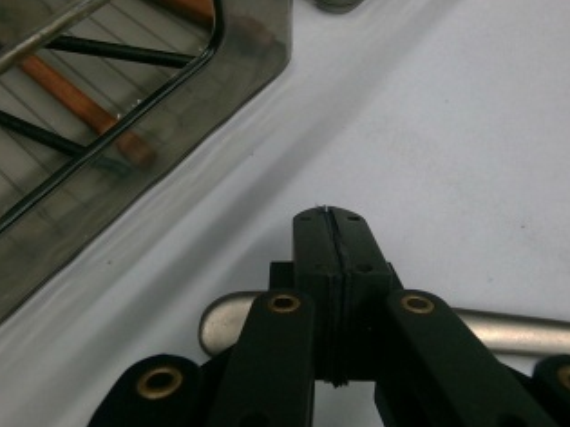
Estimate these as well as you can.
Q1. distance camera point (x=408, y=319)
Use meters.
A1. 0.065 m.

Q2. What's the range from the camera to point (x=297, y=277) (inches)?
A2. 3.0 in.

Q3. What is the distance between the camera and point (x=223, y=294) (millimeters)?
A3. 114 mm.

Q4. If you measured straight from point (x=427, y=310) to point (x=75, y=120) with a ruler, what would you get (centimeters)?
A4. 12.8 cm.

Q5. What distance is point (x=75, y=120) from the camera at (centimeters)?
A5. 13.5 cm.

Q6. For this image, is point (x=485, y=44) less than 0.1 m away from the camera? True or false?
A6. False.

